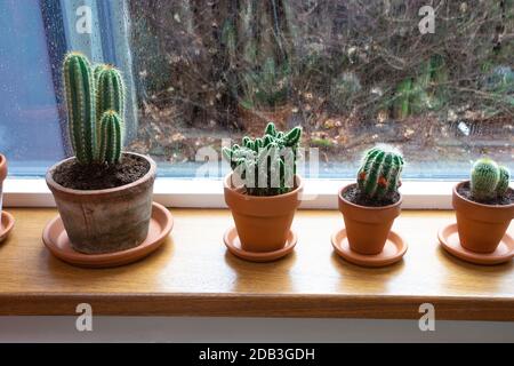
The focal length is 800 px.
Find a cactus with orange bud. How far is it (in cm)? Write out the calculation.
Location: (380, 173)
Edges: (372, 198), (387, 148)
Apparent size = sqrt((387 - 372)^2 + (198 - 148)^2) = 52 px
True size ≈ 6.6 cm
Distance = focal length * true size / apparent size = 800 * 6.6 / 52 = 101.5 cm
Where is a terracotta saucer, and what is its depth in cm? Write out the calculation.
Location: (109, 259)
Edges: (50, 251), (169, 232)
Apparent size = sqrt((169 - 50)^2 + (251 - 232)^2) = 121 px
True size ≈ 16.3 cm
Distance = focal length * true size / apparent size = 800 * 16.3 / 121 = 107.8 cm
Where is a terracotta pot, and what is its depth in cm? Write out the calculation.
Location: (105, 213)
Edges: (61, 216), (151, 208)
Apparent size = sqrt((151 - 61)^2 + (216 - 208)^2) = 90 px
True size ≈ 11.6 cm
Distance = focal length * true size / apparent size = 800 * 11.6 / 90 = 103.1 cm
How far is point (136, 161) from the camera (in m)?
1.074
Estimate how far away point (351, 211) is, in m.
1.018
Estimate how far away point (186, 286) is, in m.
1.022
